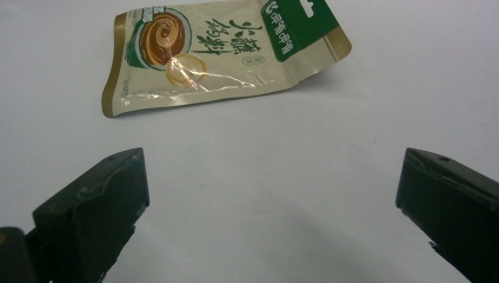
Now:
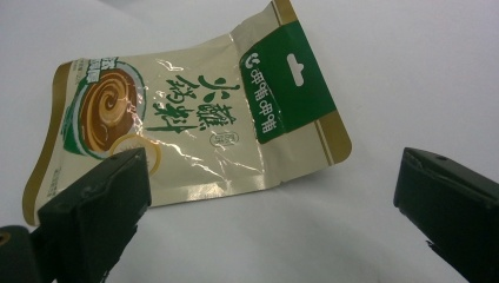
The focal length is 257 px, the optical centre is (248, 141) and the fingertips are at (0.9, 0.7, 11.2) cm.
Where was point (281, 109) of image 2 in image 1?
[296, 35]
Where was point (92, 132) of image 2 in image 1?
[152, 53]
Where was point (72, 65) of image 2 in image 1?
[127, 14]
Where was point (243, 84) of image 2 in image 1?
[264, 25]
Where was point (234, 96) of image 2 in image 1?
[259, 33]
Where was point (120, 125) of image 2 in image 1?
[174, 48]
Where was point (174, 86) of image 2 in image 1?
[211, 26]
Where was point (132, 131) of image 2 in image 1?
[183, 52]
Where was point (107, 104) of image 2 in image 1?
[162, 34]
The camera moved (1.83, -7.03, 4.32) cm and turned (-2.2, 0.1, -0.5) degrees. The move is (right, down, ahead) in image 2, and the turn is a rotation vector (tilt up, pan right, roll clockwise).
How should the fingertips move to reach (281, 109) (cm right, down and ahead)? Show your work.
Same point in image 1: (296, 35)
Lens distortion: small
Without the rotation = (296, 35) rotated by (2.2, -0.1, 0.5) degrees = (297, 24)
Disparity in y = 24 - 109 = -85 px
Pixels from centre = 24 - 141 = -117 px
Depth = (focal length * move down - pixels from centre * move ahead) / disparity = (257 * (-7.03) - (-117) * 4.32) / (-85) = (-1806.71 - (-505.44)) / (-85) = -1301.27 / (-85) = 15.3 cm
Right of the camera = (x - centre x) * depth / focal length = (281 - 248) * 15.3 / 257 = 2.0 cm
Down from the camera = (y - centre y) * depth / focal length = (109 - 141) * 15.3 / 257 = -1.9 cm
From the fingertips = (right, down, depth) - fingertips = (2.0, -1.9, 15.3) - (0.9, 0.7, 11.2) = (1.1, -2.6, 4.1) cm
Between the fingers? no
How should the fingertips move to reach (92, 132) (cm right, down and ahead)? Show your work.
Same point in image 1: (152, 53)
Lens distortion: small
Without the rotation = (152, 53) rotated by (2.2, -0.1, 0.5) degrees = (151, 41)
Disparity in y = 41 - 132 = -91 px
Pixels from centre = 41 - 141 = -100 px
Depth = (focal length * move down - pixels from centre * move ahead) / disparity = (257 * (-7.03) - (-100) * 4.32) / (-91) = (-1806.71 - (-432)) / (-91) = -1374.71 / (-91) = 15.1 cm
Right of the camera = (x - centre x) * depth / focal length = (92 - 248) * 15.1 / 257 = -9.2 cm
Down from the camera = (y - centre y) * depth / focal length = (132 - 141) * 15.1 / 257 = -0.5 cm
From the fingertips = (right, down, depth) - fingertips = (-9.2, -0.5, 15.1) - (0.9, 0.7, 11.2) = (-10.1, -1.2, 3.9) cm
Between the fingers? no
